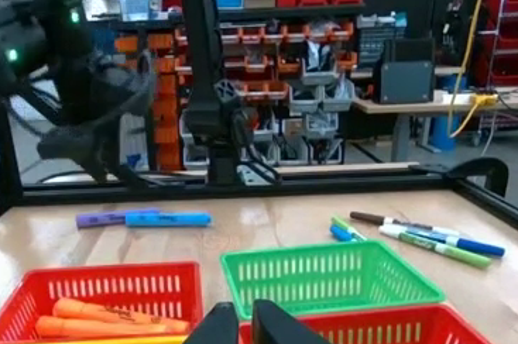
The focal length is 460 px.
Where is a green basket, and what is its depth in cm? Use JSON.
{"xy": [329, 278], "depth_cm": 43.0}
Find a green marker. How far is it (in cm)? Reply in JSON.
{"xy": [470, 258], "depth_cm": 49.0}
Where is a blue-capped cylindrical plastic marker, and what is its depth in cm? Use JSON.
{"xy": [191, 219], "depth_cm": 64.4}
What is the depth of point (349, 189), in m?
0.74
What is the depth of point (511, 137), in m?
3.84
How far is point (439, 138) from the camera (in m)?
3.30
